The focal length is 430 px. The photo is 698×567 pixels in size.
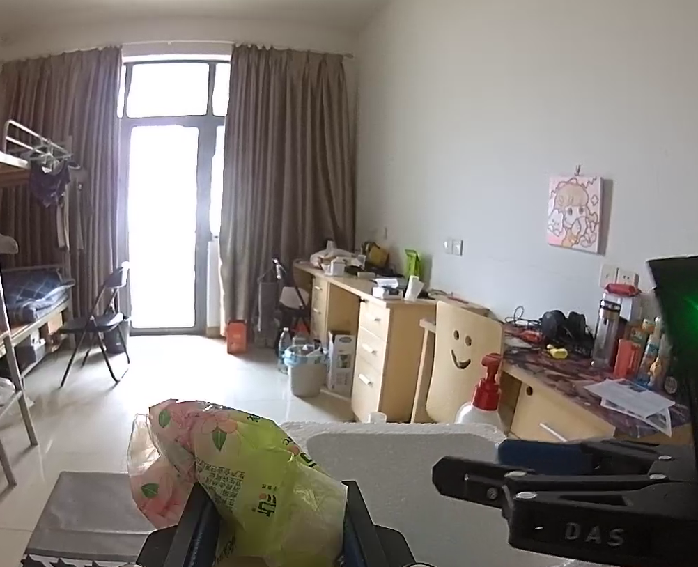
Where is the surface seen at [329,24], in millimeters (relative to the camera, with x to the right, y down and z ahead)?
(-64, -2543, 3631)

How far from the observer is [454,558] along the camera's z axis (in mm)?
291

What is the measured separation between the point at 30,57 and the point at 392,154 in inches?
131.11

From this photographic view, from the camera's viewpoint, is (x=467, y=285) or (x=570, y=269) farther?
(x=467, y=285)

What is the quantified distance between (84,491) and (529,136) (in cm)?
209.0

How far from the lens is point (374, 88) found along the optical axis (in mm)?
3481

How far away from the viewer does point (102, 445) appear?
66.96 inches

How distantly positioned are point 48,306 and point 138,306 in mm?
1023

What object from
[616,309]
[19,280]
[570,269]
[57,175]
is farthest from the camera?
[19,280]

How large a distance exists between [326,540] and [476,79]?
8.345ft

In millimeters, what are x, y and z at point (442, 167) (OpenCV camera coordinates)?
(590, -732, 2568)

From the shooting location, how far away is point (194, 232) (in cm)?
367.2

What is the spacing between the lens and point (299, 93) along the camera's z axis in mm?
3678

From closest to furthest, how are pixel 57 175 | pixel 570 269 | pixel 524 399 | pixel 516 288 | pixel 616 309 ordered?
pixel 524 399 → pixel 616 309 → pixel 570 269 → pixel 516 288 → pixel 57 175

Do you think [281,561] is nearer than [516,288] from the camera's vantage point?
Yes

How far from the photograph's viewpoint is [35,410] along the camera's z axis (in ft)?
6.192

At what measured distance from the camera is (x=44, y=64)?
280.7 centimetres

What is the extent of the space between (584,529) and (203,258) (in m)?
3.868

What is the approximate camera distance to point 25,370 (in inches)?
87.02

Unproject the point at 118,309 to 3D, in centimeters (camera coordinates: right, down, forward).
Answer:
(-189.7, 15.3, 319.8)

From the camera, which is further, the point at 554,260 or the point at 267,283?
the point at 267,283

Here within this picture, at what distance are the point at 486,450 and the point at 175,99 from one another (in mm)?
4026

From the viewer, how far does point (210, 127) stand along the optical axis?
141.97 inches
